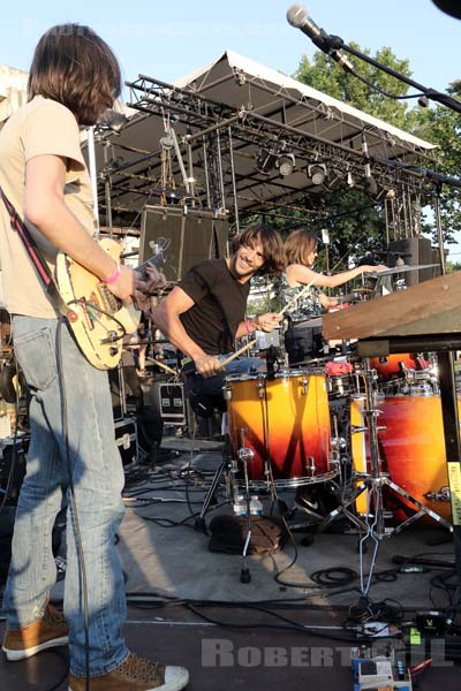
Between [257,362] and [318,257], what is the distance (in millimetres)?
16704

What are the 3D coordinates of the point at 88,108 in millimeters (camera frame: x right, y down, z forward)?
(-452, -752, 1854)

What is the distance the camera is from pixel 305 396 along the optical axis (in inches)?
127

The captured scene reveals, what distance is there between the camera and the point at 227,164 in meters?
13.4

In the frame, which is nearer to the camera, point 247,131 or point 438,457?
point 438,457

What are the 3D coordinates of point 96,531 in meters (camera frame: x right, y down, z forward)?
(-0.41, 0.56, 1.77)

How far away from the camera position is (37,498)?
6.61ft

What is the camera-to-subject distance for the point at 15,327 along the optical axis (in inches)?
73.3

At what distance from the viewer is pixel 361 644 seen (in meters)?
2.06

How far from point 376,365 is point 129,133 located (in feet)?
28.3

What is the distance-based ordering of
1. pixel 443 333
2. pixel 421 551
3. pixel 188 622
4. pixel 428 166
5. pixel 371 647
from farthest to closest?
pixel 428 166
pixel 421 551
pixel 188 622
pixel 371 647
pixel 443 333

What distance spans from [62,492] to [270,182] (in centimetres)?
1396

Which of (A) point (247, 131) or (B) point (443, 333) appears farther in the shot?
(A) point (247, 131)

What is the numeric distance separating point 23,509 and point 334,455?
76.6 inches

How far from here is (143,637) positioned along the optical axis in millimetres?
2193

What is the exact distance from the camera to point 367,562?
291 centimetres

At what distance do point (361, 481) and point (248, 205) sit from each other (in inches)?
573

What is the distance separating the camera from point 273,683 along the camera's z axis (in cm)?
185

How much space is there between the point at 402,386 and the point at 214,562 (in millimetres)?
1551

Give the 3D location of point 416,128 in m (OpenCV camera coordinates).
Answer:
(7.04, -8.22, 22.08)

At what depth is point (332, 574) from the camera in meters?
2.76

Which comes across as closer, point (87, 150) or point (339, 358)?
point (339, 358)

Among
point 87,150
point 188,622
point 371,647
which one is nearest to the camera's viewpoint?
point 371,647
